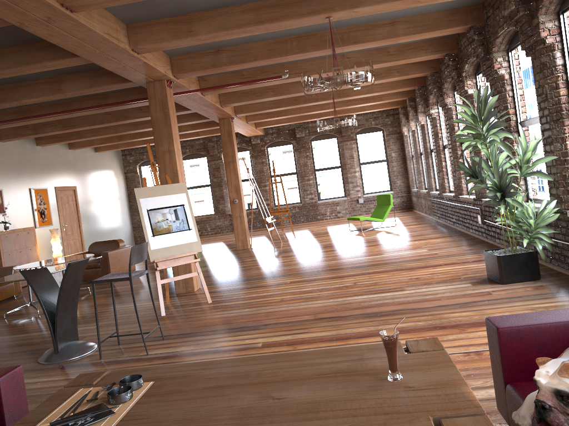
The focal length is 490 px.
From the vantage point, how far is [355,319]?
463cm

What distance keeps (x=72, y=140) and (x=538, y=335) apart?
1166 cm

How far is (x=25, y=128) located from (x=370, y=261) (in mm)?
7722

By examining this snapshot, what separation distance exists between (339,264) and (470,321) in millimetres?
3638

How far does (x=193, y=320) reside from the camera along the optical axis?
5.42m

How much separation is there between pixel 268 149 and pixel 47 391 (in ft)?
42.5

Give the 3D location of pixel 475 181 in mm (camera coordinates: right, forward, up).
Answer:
(2061, 5301, 93)

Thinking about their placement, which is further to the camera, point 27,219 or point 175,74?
point 27,219

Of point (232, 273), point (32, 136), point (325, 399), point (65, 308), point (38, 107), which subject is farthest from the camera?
point (32, 136)

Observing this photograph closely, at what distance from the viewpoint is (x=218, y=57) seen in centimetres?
695

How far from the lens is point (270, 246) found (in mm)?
11312

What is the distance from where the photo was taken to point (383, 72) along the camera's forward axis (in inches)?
378

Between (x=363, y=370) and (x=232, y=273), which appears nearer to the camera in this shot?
(x=363, y=370)

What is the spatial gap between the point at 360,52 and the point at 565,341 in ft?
22.2

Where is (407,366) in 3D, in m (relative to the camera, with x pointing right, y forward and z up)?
(0.49, 1.97, -0.71)

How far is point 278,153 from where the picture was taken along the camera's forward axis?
16.4 m

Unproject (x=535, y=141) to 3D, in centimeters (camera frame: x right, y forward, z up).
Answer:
(242, 476, 48)

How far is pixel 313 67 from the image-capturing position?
5194 mm

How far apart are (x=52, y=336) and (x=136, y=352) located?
838mm

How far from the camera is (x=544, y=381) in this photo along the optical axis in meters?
1.70

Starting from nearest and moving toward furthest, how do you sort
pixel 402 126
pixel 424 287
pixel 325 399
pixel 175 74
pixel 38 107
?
pixel 325 399
pixel 424 287
pixel 175 74
pixel 38 107
pixel 402 126

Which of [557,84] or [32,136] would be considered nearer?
[557,84]

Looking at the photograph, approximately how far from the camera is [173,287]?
7685mm
